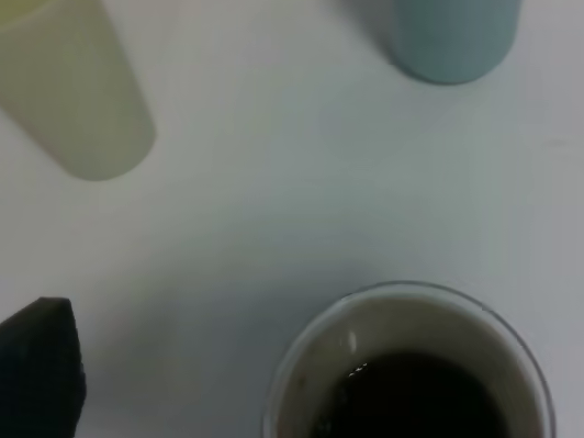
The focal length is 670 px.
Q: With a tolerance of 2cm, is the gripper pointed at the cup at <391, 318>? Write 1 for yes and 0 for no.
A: 0
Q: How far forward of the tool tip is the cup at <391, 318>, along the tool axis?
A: 0.064m
